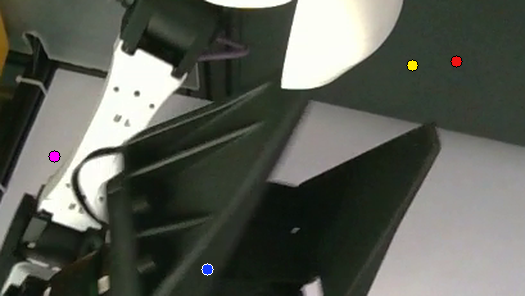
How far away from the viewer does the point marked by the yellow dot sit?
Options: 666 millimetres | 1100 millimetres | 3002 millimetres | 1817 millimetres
666 millimetres
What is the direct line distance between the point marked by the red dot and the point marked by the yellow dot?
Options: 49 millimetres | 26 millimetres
49 millimetres
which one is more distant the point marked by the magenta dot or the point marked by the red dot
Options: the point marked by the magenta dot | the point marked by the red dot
the point marked by the magenta dot
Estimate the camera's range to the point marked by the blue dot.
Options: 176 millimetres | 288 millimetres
176 millimetres
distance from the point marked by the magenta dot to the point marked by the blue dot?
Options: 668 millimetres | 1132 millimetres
668 millimetres
